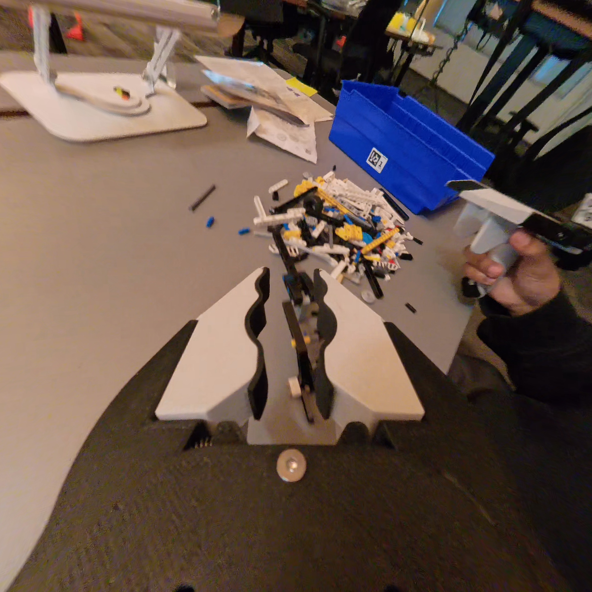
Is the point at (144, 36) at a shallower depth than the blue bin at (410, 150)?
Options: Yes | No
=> No
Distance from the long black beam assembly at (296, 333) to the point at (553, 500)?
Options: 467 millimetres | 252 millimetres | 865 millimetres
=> 252 millimetres
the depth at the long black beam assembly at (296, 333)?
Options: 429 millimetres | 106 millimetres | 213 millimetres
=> 213 millimetres
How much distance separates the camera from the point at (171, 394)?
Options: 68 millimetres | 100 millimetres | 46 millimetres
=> 68 millimetres
